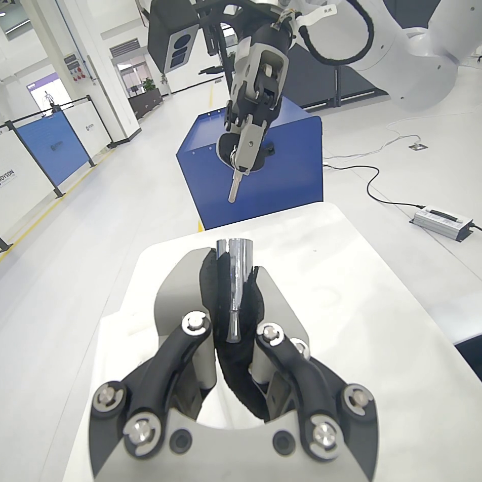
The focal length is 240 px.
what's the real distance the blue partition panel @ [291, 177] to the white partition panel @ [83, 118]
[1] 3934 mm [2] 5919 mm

[2]

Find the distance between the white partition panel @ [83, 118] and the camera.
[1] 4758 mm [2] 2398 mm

[1]

